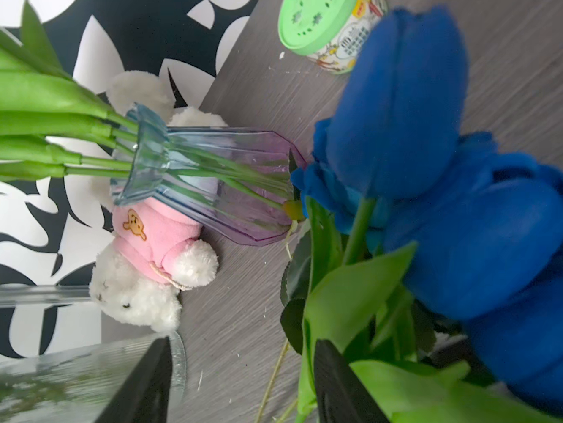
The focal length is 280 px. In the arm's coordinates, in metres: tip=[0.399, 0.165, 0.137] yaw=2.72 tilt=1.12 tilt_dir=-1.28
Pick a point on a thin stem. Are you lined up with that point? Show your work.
Thin stem: at (273, 379)
Where the gripper would land if lowered vertically: (424, 323)
Offset right in the picture ≈ -0.126 m
Offset up in the picture ≈ -0.054 m
Picture right, in the arm's axes = (cos(yaw), sin(yaw)) = (cos(2.72), sin(2.72)) = (-0.912, 0.409)
Picture up, in the arm's axes = (-sin(yaw), cos(yaw)) = (-0.409, -0.912)
Move = offset right · picture right + offset up · picture up = -0.126 · (-0.912, 0.409) + (-0.054) · (-0.409, -0.912) = (0.137, -0.002) m
Target = tip + move = (0.399, 0.165) + (0.137, -0.002) = (0.536, 0.163) m
Distance to move = √(0.137² + (-0.002)²) = 0.137 m
Lined up (within 0.02 m)? 0.137 ≥ 0.02, so no
